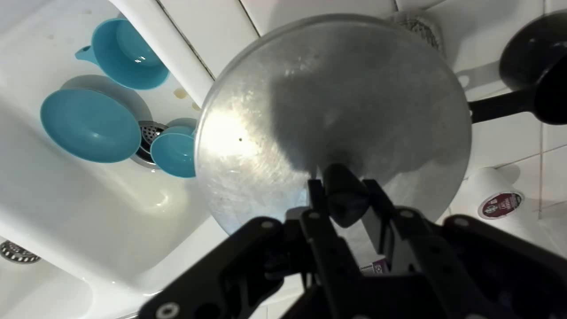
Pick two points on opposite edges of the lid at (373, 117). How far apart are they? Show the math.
Real span ~ 13.8 cm
Endpoints: (197, 129), (469, 112)
Span in pixels = sqrt((469 - 197)**2 + (129 - 112)**2) = 273 px
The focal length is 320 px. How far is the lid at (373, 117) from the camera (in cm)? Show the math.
Depth = focal length * real span / span in pixels = 320 * 13.8 / 273 = 16.2 cm
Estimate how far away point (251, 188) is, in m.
0.180
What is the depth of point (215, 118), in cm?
16.1
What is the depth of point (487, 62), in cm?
29.8
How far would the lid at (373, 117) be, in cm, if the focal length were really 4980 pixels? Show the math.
Depth = focal length * real span / span in pixels = 4980 * 13.8 / 273 = 251.7 cm
